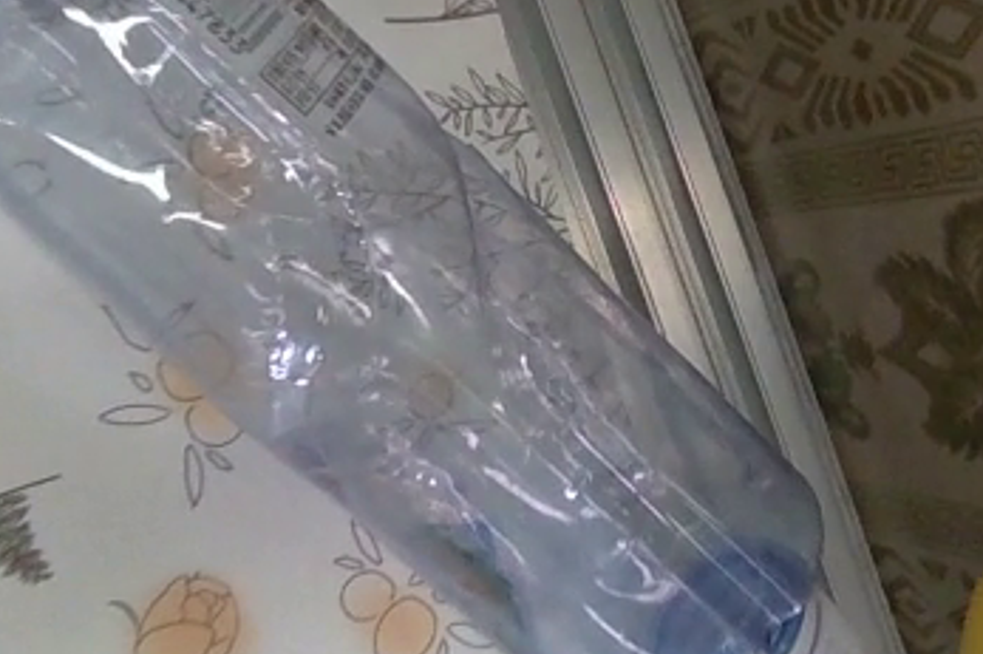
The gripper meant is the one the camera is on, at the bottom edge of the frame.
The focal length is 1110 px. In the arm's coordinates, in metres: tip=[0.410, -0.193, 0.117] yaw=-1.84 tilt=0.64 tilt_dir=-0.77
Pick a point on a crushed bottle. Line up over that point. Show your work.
Crushed bottle: pixel (338, 301)
Where the gripper would land: (212, 492)
Gap right in the picture ≈ 0.010 m
Gap up in the picture ≈ 0.031 m
Picture right, in the arm's axes = (cos(yaw), sin(yaw)) = (cos(-1.84), sin(-1.84)) = (-0.266, -0.964)
Picture up, in the arm's axes = (-sin(yaw), cos(yaw)) = (0.964, -0.266)
Move = gap right × picture right + gap up × picture up = 0.010 × (-0.266, -0.964) + 0.031 × (0.964, -0.266) = (0.027, -0.018) m
New position = tip + move = (0.410, -0.193) + (0.027, -0.018) = (0.437, -0.211) m
Length of the move = √(0.027² + (-0.018)²) = 0.032 m
Lined up before moving (within 0.02 m)? 0.032 ≥ 0.02, so no
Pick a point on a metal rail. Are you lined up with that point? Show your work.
Metal rail: pixel (607, 103)
Where the gripper would land: (212, 492)
Gap right in the picture ≈ 0.079 m
Gap up in the picture ≈ 0.072 m
Picture right, in the arm's axes = (cos(yaw), sin(yaw)) = (cos(-1.84), sin(-1.84)) = (-0.266, -0.964)
Picture up, in the arm's axes = (-sin(yaw), cos(yaw)) = (0.964, -0.266)
Move = gap right × picture right + gap up × picture up = 0.079 × (-0.266, -0.964) + 0.072 × (0.964, -0.266) = (0.048, -0.095) m
New position = tip + move = (0.410, -0.193) + (0.048, -0.095) = (0.458, -0.288) m
Length of the move = √(0.048² + (-0.095)²) = 0.106 m
Lined up (within 0.02 m)? 0.106 ≥ 0.02, so no
